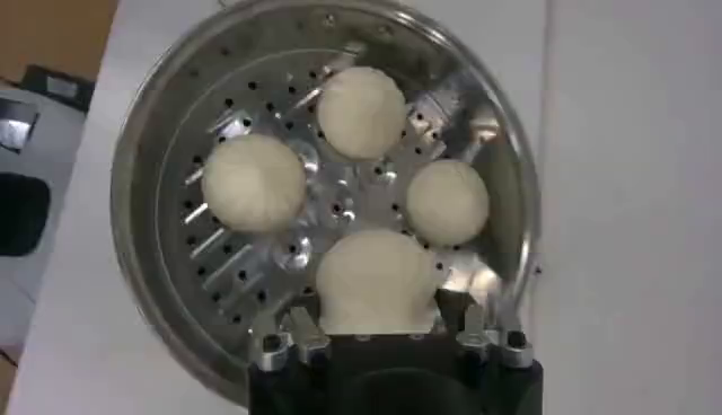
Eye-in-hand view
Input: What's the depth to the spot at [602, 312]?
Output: about 21.2 inches
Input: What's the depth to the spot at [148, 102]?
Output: about 8.7 inches
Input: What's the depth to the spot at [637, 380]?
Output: about 21.1 inches
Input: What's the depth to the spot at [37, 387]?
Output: about 14.4 inches
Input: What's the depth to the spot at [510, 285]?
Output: about 11.1 inches
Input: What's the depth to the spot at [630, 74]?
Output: about 24.5 inches
